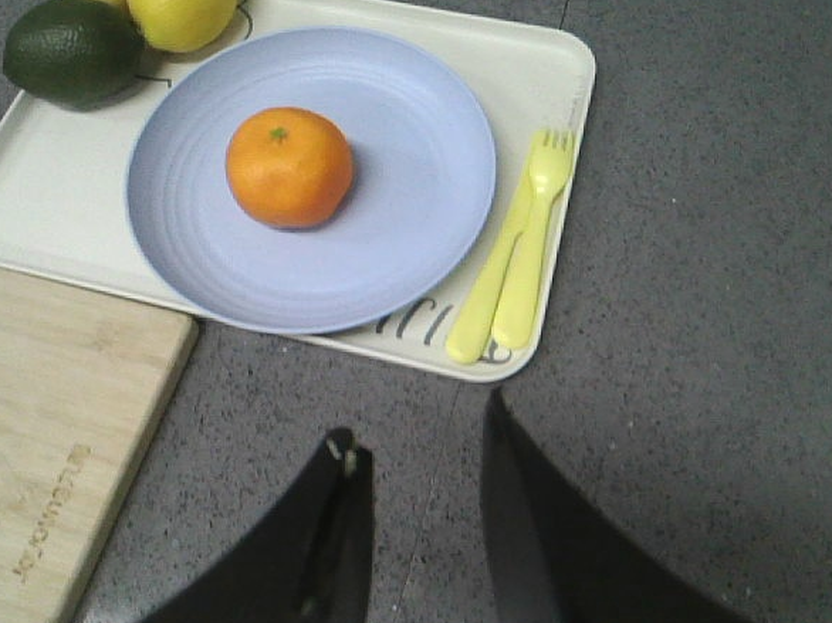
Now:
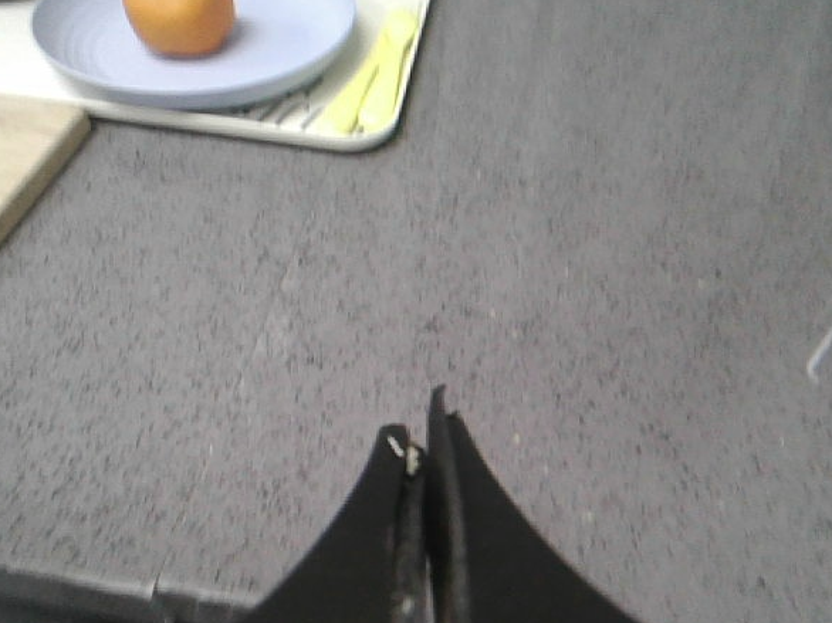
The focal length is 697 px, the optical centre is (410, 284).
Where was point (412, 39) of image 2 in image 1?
[562, 189]
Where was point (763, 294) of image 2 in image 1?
out of view
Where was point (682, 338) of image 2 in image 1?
out of view
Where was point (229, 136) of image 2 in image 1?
[347, 346]
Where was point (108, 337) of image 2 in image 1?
out of view
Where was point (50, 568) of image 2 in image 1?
out of view
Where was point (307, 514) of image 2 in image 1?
out of view
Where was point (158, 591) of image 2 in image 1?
out of view
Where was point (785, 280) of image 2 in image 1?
out of view
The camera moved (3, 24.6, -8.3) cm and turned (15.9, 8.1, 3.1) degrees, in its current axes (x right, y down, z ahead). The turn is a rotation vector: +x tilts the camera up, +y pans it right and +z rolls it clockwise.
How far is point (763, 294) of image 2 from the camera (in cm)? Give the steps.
Same point in image 1: out of view, so can't triangulate
Depth by eye ≈ 38.3 cm
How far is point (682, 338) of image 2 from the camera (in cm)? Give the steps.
Same point in image 1: out of view, so can't triangulate
Depth by eye ≈ 35.9 cm
